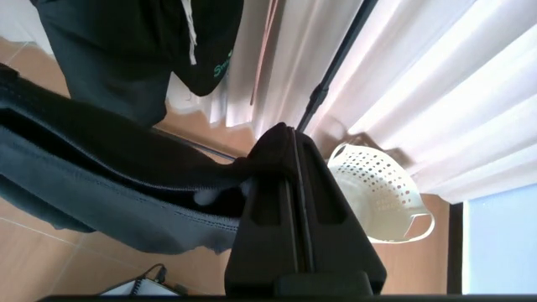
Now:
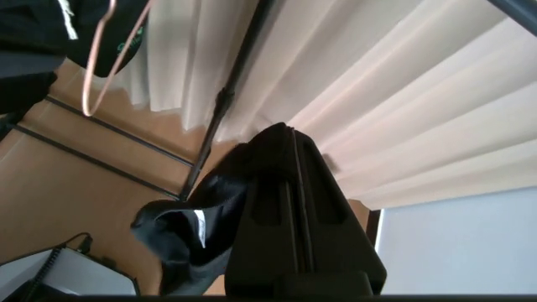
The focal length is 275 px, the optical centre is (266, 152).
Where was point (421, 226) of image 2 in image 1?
[514, 215]
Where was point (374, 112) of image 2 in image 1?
[449, 98]
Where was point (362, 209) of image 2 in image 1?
[441, 203]
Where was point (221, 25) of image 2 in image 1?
[294, 39]
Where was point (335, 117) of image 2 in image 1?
[406, 108]
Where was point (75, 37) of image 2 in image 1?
[194, 62]
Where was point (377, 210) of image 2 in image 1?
[459, 203]
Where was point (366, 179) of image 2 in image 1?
[442, 170]
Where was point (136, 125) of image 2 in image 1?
[214, 140]
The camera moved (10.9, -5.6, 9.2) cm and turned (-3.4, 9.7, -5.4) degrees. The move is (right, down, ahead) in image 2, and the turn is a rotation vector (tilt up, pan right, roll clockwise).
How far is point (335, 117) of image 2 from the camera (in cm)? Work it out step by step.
Same point in image 1: (406, 108)
Lens distortion: small
Without the rotation = (406, 108) rotated by (3.4, -9.7, 5.4) degrees = (357, 105)
Disparity in x = 357 - 335 = 22 px
Pixels from centre = 357 - 266 = 91 px
Depth = (focal length * move right - pixels from centre * move ahead) / disparity = (275 * 10.9 - 91 * 9.2) / 22 = (2997.5 - 837.2) / 22 = 2160.3 / 22 = 98.2 cm
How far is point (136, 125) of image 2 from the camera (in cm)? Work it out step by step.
Same point in image 1: (214, 140)
Lens distortion: small
Without the rotation = (214, 140) rotated by (3.4, -9.7, 5.4) degrees = (166, 115)
Disparity in x = 166 - 136 = 30 px
Pixels from centre = 166 - 266 = -100 px
Depth = (focal length * move right - pixels from centre * move ahead) / disparity = (275 * 10.9 - (-100) * 9.2) / 30 = (2997.5 - (-920)) / 30 = 3917.5 / 30 = 130.6 cm
